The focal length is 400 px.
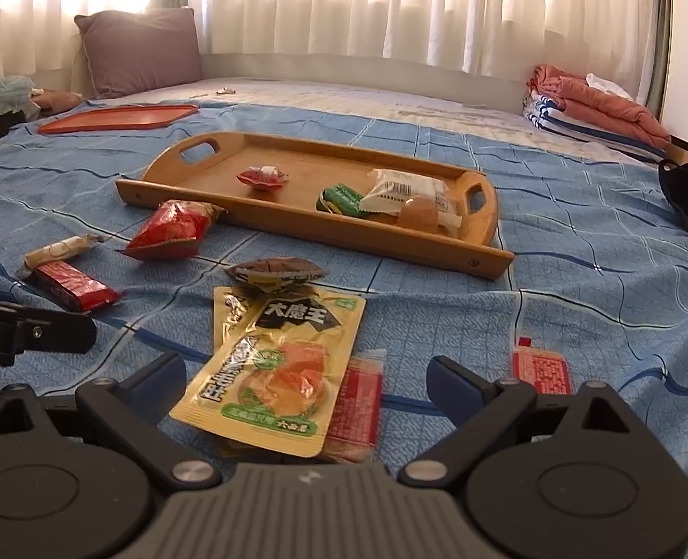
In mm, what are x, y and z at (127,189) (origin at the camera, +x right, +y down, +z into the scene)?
(-216, -89, 352)

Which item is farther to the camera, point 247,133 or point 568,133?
point 568,133

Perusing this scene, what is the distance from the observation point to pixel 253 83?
4.919 ft

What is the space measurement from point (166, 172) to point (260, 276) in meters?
0.242

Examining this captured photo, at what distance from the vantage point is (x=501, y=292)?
0.848ft

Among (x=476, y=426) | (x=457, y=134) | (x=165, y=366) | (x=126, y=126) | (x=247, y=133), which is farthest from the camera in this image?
(x=457, y=134)

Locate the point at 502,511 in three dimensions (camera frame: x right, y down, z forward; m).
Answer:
(0.024, 0.034, 0.048)

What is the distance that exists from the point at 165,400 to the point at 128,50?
164.7cm

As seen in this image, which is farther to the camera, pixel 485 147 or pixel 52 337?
pixel 485 147

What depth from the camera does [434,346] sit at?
9.01 inches

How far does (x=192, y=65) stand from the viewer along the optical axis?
1575 millimetres

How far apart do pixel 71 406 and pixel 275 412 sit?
0.319ft

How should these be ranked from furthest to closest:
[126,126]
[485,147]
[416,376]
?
[485,147] → [126,126] → [416,376]

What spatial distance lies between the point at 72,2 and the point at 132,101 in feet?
1.859

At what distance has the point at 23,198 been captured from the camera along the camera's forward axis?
35.7 centimetres

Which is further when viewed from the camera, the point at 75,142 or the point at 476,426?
the point at 75,142

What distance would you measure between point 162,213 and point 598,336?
33.9cm

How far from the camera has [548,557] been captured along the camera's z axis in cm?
3.7

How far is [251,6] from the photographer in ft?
4.929

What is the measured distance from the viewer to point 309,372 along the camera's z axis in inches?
7.17

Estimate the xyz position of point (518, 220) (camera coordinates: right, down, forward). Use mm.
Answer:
(201, -65, 423)

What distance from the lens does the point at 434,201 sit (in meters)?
0.354

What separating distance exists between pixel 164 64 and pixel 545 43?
1.661m
